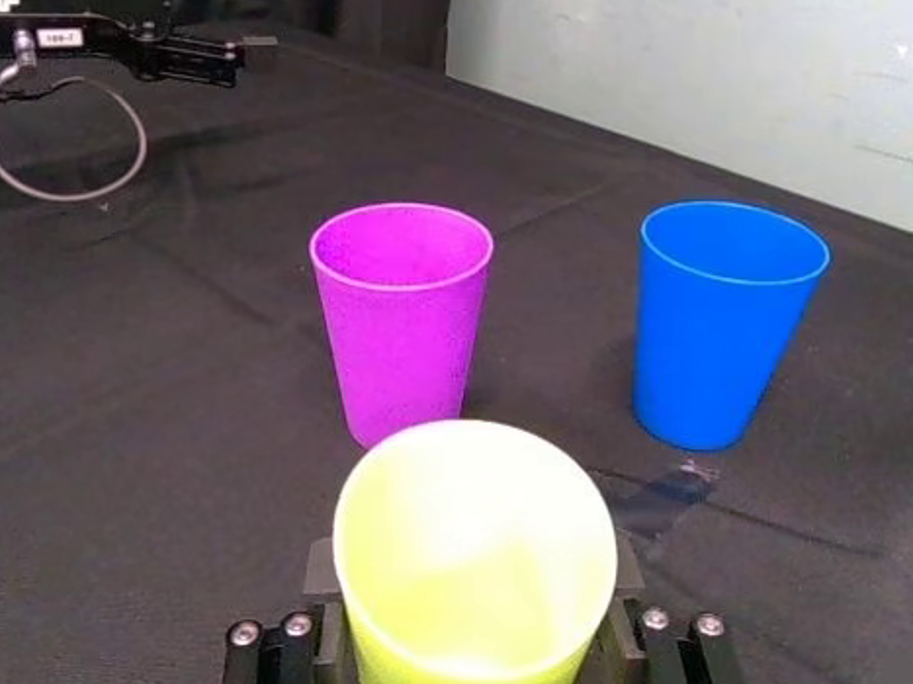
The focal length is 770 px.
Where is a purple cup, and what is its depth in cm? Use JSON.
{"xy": [401, 268], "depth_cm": 30.6}
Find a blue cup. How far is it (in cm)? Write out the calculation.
Location: (696, 385)
Edge pixels: (644, 424), (754, 208)
Size in the image = √((754 − 644)² + (424 − 208)²) = 242 px
True size ≈ 9.4 cm
Depth = focal length × true size / size in the image = 770 × 9.4 / 242 = 29.9 cm
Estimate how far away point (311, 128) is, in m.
0.598
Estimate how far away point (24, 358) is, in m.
0.349
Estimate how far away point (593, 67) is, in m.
0.905
